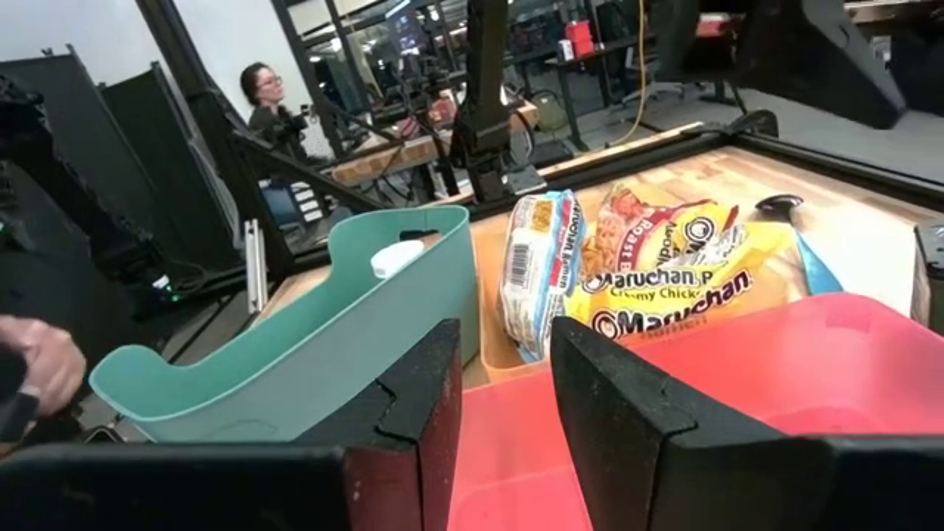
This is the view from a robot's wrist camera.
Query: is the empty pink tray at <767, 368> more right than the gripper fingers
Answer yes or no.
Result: Yes
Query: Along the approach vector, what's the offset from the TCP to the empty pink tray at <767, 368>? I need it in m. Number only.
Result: 0.136
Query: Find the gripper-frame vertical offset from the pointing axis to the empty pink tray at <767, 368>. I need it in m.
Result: 0.093 down
